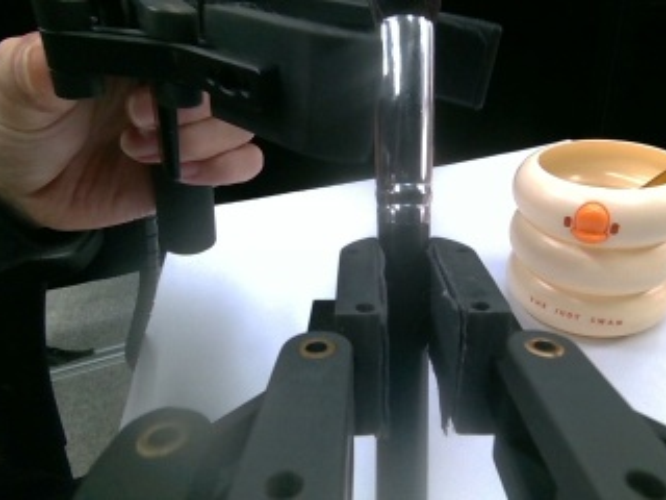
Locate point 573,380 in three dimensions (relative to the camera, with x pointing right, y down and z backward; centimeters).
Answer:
(3.2, 1.8, -5.8)

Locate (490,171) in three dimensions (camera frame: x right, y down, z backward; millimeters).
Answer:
(182, -90, -510)

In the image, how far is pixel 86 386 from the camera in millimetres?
1248

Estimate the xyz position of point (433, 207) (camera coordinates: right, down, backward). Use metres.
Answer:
(0.103, -0.043, -0.453)

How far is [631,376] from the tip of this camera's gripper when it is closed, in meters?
0.21

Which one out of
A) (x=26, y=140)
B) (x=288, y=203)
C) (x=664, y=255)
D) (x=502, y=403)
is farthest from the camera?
(x=288, y=203)

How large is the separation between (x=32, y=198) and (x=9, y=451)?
1.161 ft

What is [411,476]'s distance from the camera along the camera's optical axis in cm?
8.6

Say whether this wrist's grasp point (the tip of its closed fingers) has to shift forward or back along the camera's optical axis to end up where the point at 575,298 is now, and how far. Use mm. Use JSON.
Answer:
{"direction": "forward", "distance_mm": 145}

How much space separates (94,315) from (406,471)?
1.67 m

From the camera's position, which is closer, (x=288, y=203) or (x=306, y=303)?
(x=306, y=303)

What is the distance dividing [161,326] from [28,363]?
17.3 centimetres

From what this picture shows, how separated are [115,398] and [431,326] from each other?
129.9cm

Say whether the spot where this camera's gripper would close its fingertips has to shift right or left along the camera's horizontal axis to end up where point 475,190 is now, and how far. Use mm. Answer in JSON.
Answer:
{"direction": "right", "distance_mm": 136}

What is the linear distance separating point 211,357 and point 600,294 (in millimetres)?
245

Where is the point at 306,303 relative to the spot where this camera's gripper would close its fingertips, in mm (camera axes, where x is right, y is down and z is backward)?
(-36, 34, -233)

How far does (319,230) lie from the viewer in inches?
17.41

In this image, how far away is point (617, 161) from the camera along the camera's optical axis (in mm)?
283

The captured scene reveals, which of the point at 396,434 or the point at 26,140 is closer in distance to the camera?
the point at 396,434

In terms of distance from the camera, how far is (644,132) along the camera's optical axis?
103.3 cm

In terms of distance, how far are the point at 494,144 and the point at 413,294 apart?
0.92 metres

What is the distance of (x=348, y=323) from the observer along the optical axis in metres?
0.07

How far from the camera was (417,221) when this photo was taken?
8.6cm

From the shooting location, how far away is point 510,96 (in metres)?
0.89

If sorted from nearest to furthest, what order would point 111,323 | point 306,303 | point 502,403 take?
point 502,403 → point 306,303 → point 111,323

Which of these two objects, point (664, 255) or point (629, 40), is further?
point (629, 40)

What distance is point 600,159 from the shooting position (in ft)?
0.94
